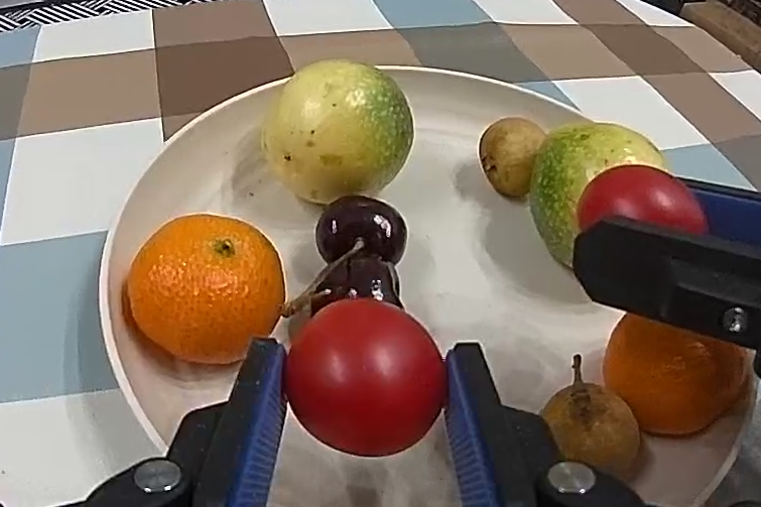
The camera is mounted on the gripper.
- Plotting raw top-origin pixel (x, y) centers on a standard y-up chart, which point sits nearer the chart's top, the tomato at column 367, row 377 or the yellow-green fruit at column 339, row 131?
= the tomato
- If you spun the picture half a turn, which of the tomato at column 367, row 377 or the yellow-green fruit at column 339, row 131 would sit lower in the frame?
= the yellow-green fruit
